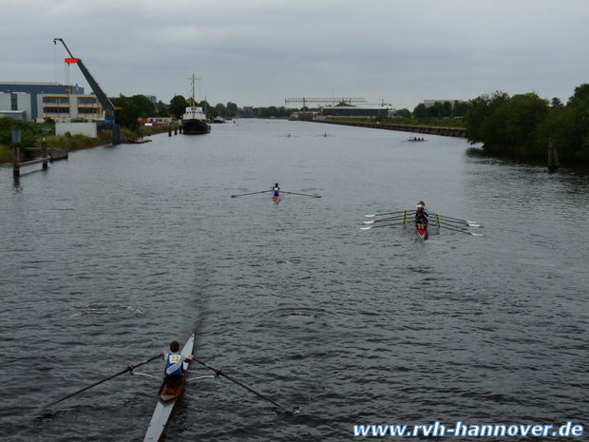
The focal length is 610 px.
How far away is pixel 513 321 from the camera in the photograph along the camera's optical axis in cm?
2862

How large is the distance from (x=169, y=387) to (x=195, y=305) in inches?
379

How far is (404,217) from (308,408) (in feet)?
105

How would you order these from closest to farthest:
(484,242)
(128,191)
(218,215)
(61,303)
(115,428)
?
1. (115,428)
2. (61,303)
3. (484,242)
4. (218,215)
5. (128,191)

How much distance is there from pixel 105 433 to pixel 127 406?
1.72 m

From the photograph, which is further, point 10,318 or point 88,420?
point 10,318

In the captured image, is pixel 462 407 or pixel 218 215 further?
pixel 218 215

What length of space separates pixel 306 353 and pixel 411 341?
476 centimetres

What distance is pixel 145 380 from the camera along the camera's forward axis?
75.9 feet

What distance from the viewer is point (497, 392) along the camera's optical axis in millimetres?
22281

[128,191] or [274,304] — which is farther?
[128,191]

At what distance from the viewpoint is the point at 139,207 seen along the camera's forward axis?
59219 millimetres

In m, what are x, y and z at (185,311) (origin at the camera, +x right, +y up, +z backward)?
(-5.34, -4.43, -29.92)

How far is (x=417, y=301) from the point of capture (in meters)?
31.3

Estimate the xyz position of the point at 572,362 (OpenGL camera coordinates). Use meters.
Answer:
(11.16, -5.69, -24.48)

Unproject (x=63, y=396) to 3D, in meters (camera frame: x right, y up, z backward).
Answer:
(-8.26, -6.28, -21.77)

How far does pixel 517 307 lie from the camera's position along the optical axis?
30516 millimetres

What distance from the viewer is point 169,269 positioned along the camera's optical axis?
36.9 m

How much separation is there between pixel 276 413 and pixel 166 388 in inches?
156

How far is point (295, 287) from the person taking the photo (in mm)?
33594

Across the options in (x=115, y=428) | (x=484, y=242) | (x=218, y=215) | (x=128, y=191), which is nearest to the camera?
(x=115, y=428)

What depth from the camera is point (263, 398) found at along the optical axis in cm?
2175

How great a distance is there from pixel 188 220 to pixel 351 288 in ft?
76.7
